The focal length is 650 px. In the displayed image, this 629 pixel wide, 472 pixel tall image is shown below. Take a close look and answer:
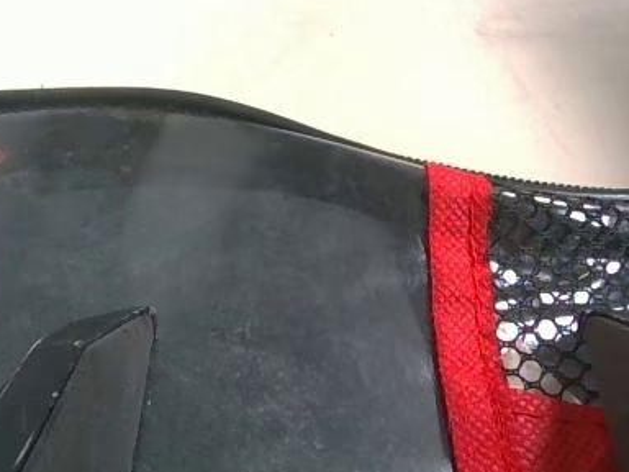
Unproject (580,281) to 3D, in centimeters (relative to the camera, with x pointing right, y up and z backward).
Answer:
(4.8, -0.8, -11.6)

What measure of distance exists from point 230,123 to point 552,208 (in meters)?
0.067

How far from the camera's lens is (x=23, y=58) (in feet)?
0.565

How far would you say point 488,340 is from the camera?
4.27 inches

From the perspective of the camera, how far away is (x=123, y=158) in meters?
0.132

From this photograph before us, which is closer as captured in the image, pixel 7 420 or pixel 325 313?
pixel 7 420

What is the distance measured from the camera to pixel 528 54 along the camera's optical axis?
18.8cm

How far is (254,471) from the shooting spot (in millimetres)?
94

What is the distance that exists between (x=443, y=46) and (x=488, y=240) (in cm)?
8.9

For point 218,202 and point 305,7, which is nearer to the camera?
point 218,202

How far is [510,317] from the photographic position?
0.112m

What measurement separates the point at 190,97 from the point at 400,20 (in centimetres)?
8.4

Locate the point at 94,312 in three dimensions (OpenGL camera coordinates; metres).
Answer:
(-0.038, -0.013, -0.111)

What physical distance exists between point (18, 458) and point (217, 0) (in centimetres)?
16.5

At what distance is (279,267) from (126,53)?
9.3 cm

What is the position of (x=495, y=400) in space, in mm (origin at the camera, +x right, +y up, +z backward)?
(29, -26, -101)

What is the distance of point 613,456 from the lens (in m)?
0.092

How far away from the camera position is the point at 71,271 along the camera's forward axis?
0.381 ft

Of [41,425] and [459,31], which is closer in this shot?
[41,425]

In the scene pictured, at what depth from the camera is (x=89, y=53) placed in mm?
177

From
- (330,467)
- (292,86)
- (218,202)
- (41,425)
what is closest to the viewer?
(41,425)

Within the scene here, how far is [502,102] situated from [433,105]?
19 mm

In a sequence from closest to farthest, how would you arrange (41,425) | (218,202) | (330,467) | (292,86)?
(41,425), (330,467), (218,202), (292,86)
